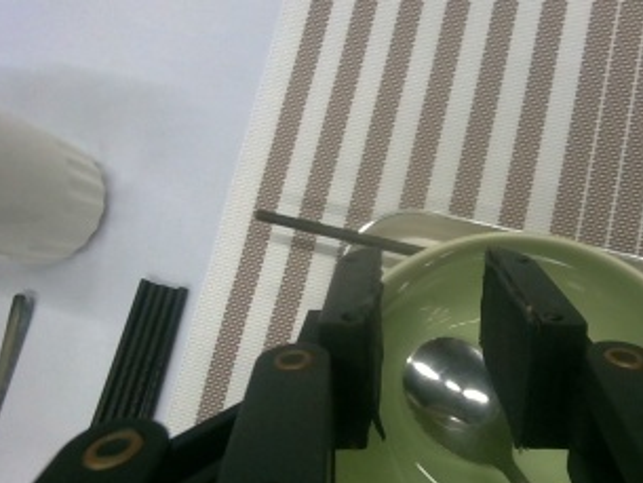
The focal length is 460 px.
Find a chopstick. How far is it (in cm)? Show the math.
Location: (129, 395)
Edge pixels: (118, 350), (164, 366)
Apparent size = √((164 − 118)² + (366 − 350)²) = 49 px
Real size ≈ 2.3 cm
Depth = focal length × real size / apparent size = 460 × 2.3 / 49 = 21.6 cm
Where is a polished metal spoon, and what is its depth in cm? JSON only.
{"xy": [452, 399], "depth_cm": 16.6}
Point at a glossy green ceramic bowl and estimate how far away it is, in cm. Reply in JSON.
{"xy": [403, 473], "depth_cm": 17.1}
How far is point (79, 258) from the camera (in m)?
0.225
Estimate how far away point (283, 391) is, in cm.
6.2
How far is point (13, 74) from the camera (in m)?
0.244
